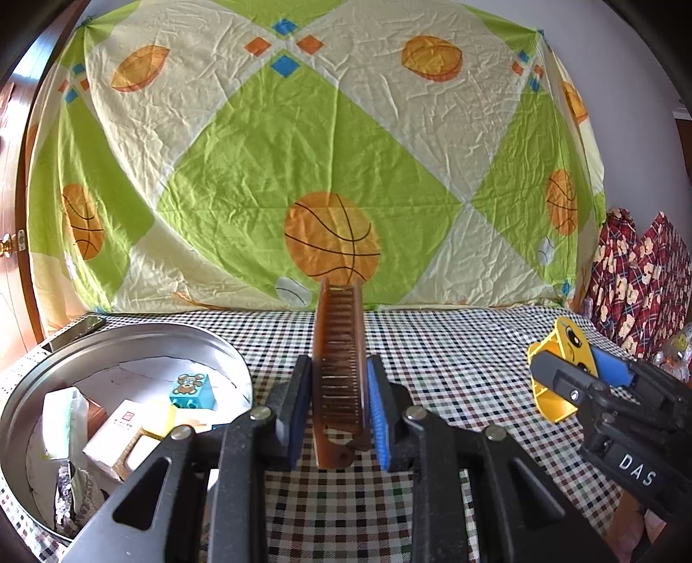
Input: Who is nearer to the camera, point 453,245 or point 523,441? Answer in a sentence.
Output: Of point 453,245 and point 523,441, the shallower in depth is point 523,441.
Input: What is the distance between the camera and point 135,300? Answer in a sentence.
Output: The estimated depth of point 135,300 from the camera is 40 cm.
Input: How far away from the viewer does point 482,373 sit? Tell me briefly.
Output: The distance between the lens and point 482,373 is 29 cm.
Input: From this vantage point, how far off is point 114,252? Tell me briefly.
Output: The distance from the camera to point 114,252 is 36 cm.
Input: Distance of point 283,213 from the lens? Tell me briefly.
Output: The picture puts point 283,213 at a depth of 38 cm.
